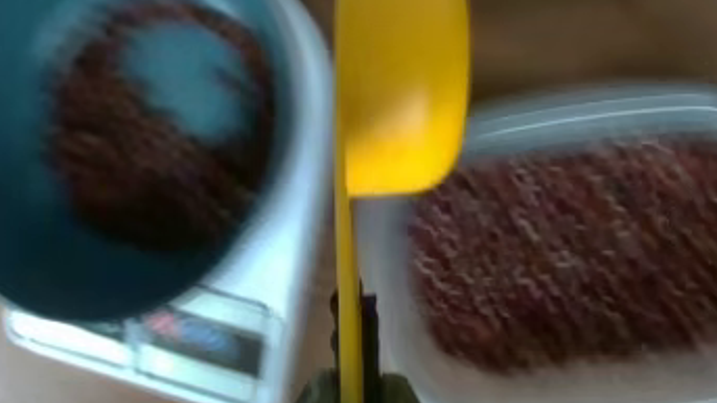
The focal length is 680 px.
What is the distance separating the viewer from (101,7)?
31.1 centimetres

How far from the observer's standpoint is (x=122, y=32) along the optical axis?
31.1 centimetres

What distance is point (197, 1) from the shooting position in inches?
11.93

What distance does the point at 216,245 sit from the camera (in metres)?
0.30

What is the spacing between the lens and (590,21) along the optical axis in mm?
303

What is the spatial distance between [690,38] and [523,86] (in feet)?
0.25

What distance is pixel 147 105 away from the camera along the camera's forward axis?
0.31m

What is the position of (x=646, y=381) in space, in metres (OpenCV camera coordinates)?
(0.113, 0.070, 0.268)

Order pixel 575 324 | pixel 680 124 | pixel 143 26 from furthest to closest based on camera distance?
pixel 143 26 > pixel 575 324 > pixel 680 124

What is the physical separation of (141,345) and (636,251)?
0.794ft

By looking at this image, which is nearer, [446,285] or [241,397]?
[446,285]

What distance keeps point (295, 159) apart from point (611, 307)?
0.15 m

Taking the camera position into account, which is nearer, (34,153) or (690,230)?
(690,230)

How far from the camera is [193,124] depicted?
0.31m

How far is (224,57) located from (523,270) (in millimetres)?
160

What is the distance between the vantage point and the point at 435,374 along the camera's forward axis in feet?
0.92

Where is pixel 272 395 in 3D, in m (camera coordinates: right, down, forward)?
(-0.042, 0.094, 0.339)

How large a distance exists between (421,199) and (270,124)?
0.07 metres

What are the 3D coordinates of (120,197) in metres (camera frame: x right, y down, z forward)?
(-0.110, -0.002, 0.315)

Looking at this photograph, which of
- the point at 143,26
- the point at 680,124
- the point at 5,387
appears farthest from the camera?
the point at 5,387

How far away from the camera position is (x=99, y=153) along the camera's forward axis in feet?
1.04

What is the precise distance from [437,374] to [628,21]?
0.18 m

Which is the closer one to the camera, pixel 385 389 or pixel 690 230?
pixel 385 389
